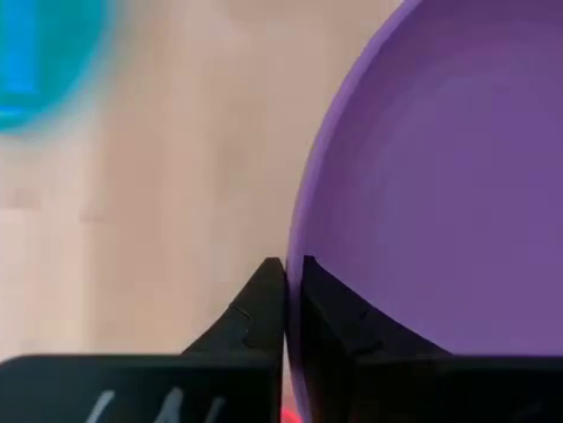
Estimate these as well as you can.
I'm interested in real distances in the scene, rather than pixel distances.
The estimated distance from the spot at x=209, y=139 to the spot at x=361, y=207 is twelve centimetres.
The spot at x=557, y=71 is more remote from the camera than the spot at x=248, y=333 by seven centimetres.
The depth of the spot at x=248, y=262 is twenty-one centimetres.
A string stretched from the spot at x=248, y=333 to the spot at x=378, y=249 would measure seven centimetres.
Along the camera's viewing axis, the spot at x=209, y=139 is twenty-one centimetres out.
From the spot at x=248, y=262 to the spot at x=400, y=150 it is eleven centimetres.
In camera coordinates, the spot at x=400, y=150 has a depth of twelve centimetres.
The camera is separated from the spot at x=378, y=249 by twelve centimetres.
